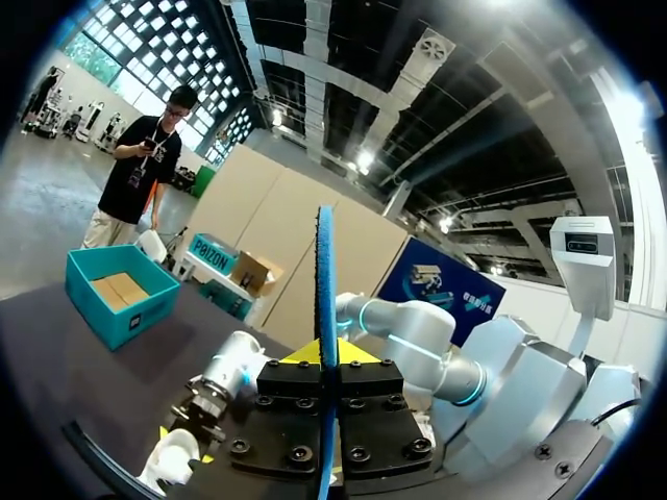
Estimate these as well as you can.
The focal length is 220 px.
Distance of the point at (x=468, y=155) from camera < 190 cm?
No.

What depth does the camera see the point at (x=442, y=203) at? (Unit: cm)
~674.6 cm.

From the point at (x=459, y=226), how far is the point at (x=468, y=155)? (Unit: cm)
~363.1 cm.

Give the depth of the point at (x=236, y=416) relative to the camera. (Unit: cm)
~46.1 cm.

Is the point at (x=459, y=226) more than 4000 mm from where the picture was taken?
Yes.

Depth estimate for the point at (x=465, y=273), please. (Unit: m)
~1.661 m.

